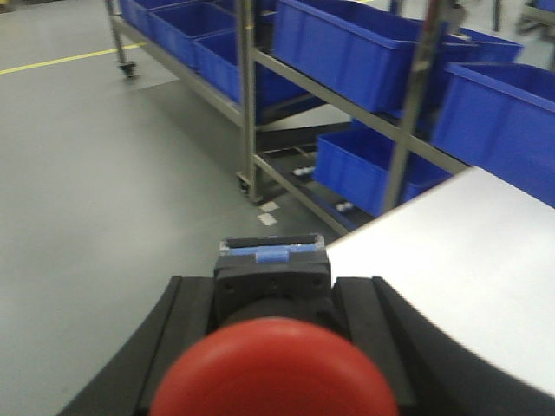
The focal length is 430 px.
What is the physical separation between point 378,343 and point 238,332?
1.47 inches

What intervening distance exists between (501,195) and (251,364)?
75.6cm

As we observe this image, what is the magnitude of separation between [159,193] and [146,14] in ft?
3.07

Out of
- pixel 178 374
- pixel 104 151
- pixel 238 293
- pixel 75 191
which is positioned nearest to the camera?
pixel 178 374

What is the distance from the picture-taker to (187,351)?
3.13 inches

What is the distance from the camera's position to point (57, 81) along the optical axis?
272.4 centimetres

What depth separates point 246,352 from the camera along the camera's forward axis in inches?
2.77

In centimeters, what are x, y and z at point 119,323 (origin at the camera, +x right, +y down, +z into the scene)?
(-49.8, 41.2, 136.8)

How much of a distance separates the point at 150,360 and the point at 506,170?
34.32 inches

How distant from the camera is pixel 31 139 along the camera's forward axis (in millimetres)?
2200

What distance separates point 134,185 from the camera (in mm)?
1928

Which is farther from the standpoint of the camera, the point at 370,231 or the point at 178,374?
the point at 370,231

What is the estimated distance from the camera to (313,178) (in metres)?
1.56

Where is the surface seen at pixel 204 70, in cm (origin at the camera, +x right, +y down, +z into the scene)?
(-31.2, -53.5, 185.9)

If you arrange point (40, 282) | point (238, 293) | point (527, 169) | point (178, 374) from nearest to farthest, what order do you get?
point (178, 374)
point (238, 293)
point (527, 169)
point (40, 282)

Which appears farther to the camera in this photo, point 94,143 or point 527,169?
point 94,143

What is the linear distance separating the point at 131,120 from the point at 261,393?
2.48 m

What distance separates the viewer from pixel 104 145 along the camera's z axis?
2.17 metres

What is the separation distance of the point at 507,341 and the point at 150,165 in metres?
1.80

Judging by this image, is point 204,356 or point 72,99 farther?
point 72,99

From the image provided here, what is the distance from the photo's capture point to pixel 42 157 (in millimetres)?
2080

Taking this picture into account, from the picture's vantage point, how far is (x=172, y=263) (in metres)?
1.56

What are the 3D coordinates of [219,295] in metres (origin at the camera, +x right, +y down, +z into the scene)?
(-0.014, 0.025, 0.107)
